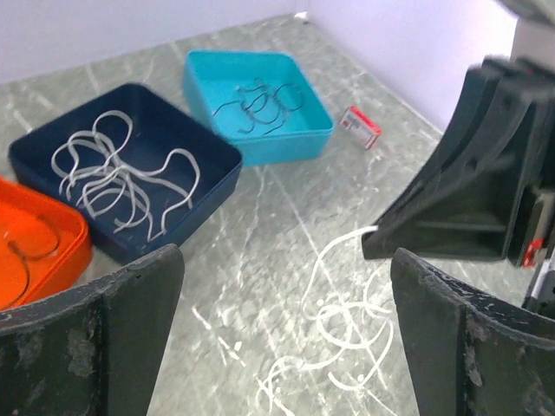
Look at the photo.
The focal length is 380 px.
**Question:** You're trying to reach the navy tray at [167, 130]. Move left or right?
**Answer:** left

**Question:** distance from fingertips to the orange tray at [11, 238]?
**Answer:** about 14.3 inches

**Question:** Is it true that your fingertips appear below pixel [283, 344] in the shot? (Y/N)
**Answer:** N

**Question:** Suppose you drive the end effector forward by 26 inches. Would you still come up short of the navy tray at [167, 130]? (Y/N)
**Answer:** N

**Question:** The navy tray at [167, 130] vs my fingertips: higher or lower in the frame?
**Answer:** higher

